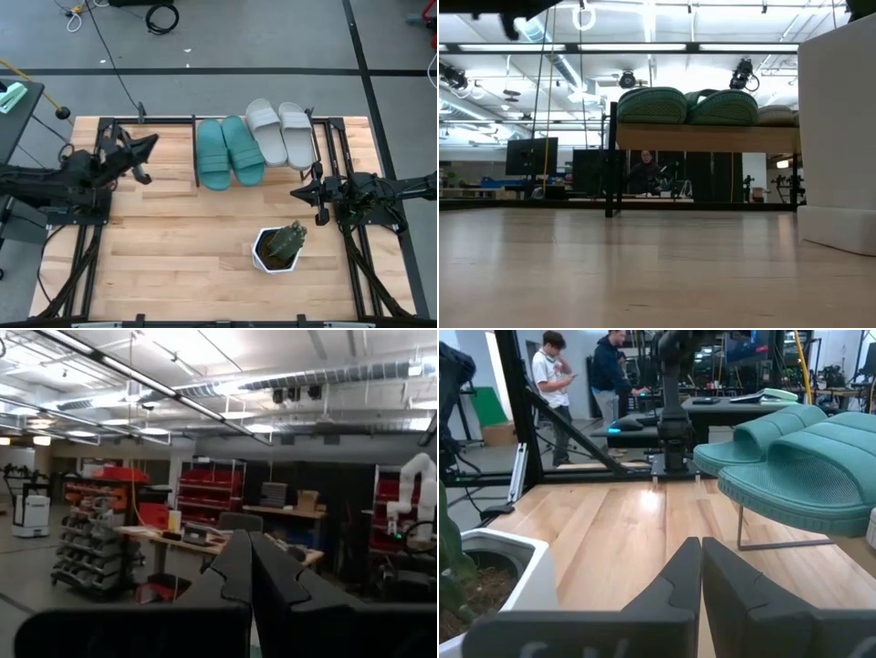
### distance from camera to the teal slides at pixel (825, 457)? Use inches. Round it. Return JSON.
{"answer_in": 8}

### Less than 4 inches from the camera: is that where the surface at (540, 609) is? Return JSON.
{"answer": false}

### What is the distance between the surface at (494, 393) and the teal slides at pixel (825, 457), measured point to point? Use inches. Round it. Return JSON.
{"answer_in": 247}

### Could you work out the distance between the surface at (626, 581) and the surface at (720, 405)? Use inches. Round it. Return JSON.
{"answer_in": 34}

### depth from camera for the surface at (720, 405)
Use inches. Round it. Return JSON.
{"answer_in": 42}

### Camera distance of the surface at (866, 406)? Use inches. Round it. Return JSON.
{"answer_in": 164}

